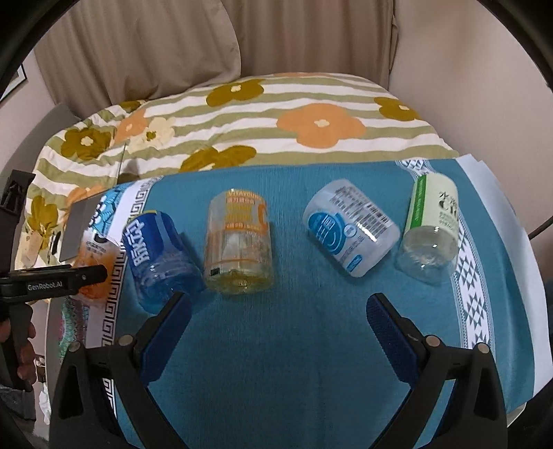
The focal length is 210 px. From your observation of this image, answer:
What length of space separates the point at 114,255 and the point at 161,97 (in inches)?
52.89

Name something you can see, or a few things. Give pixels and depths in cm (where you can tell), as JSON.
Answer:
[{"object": "clear orange-print cup", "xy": [238, 241]}, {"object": "green-white cup", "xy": [429, 227], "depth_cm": 15.7}, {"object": "teal tablecloth", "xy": [294, 327], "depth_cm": 17.9}, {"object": "blue cup", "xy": [158, 255], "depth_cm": 15.6}, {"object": "light-blue-label cup", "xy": [348, 227], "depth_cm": 16.2}, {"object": "floral striped quilt", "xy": [276, 114], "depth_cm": 67.3}]

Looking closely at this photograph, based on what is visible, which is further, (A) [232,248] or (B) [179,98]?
(B) [179,98]

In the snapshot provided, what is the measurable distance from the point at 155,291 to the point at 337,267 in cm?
17.0

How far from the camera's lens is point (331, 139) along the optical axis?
1.931 feet

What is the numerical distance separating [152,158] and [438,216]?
0.812 meters

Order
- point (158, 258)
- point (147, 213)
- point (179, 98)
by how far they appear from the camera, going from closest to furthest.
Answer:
point (158, 258)
point (147, 213)
point (179, 98)

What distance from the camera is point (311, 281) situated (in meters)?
0.199

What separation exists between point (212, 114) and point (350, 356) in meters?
0.878

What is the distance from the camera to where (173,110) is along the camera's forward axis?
30.56 inches

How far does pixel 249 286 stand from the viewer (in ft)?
0.599

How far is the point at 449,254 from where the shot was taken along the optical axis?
0.510ft

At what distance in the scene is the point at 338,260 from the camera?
18.1cm

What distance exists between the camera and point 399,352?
0.070 meters

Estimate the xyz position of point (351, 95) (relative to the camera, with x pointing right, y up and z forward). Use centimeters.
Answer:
(32.5, 61.4, 74.0)

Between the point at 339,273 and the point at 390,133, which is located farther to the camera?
the point at 390,133

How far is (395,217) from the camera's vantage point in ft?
0.753

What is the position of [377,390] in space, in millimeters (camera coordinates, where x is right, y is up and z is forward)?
(91, -141, 139)
